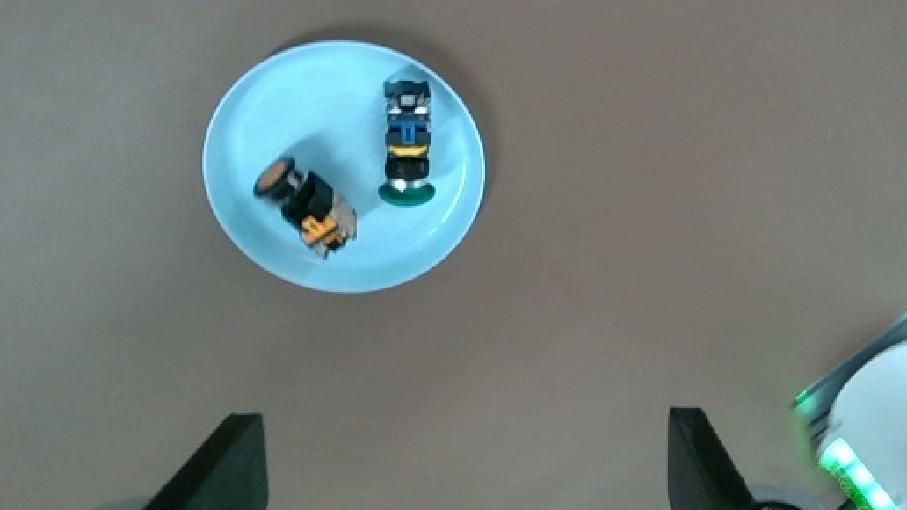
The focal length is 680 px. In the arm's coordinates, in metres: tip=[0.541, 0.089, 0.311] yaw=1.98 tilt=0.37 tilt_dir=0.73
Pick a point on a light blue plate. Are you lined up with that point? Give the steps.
Light blue plate: pixel (310, 104)
Spot straight below the gripper: (436, 57)
Offset right in the image ≈ -0.085 m
Offset up in the image ≈ -0.026 m
Image right, in the arm's axes = (cos(yaw), sin(yaw)) = (cos(1.98), sin(1.98)) = (-0.398, 0.917)
Image up, in the arm's axes = (-sin(yaw), cos(yaw)) = (-0.917, -0.398)
Move = offset right * image right + offset up * image up = -0.085 * (-0.398, 0.917) + (-0.026) * (-0.917, -0.398) = (0.058, -0.068) m
Goal = tip + move = (0.541, 0.089) + (0.058, -0.068) = (0.599, 0.021) m
Length of the move = sqrt(0.058^2 + (-0.068)^2) = 0.089 m
Lined up (within 0.02 m)? 0.089 >= 0.02, so no
